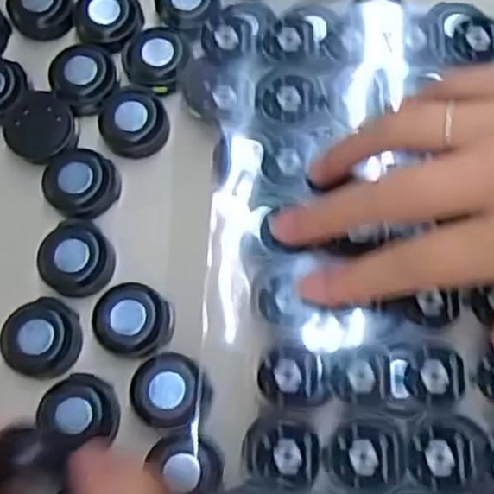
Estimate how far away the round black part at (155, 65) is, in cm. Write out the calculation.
Endpoints: (168, 27), (144, 87)
Physical size ≈ 2.9 cm
Apparent size = √((168 − 144)² + (87 − 27)²) = 65 px
Focal length ≈ 650 px
Distance from the camera = focal length × physical size / apparent size = 650 × 2.9 / 65 = 29.0 cm
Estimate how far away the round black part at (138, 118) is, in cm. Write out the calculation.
Endpoints: (98, 122), (169, 123)
Physical size ≈ 3.1 cm
Apparent size = √((169 − 98)² + (123 − 122)²) = 71 px
Distance from the camera = focal length × physical size / apparent size = 650 × 3.1 / 71 = 28.4 cm
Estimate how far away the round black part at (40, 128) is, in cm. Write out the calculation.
Endpoints: (65, 103), (20, 156)
Physical size ≈ 3.0 cm
Apparent size = √((65 − 20)² + (156 − 103)²) = 70 px
Distance from the camera = focal length × physical size / apparent size = 650 × 3.0 / 70 = 27.9 cm
